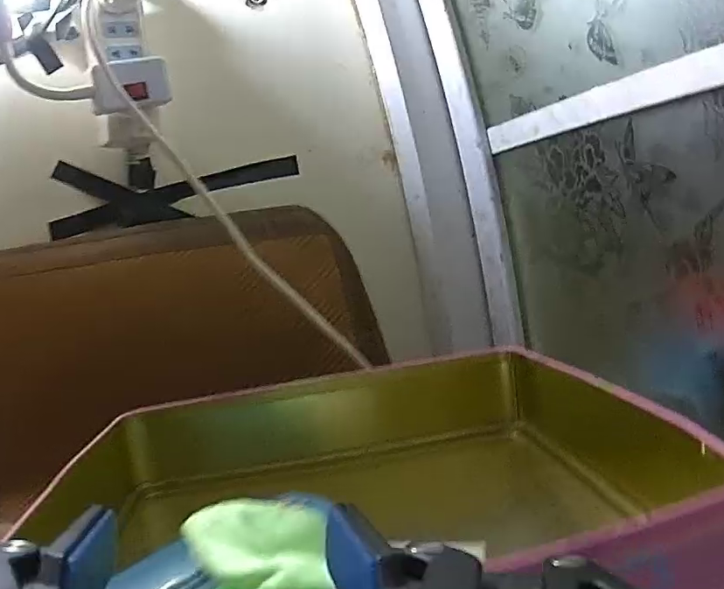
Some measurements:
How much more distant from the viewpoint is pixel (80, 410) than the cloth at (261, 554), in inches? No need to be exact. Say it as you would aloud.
Eight inches

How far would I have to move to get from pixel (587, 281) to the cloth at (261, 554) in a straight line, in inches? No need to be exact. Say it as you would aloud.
Thirteen inches

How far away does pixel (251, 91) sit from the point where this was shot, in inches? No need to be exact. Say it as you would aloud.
Twenty-three inches

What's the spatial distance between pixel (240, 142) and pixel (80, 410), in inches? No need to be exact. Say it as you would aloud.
Eleven inches

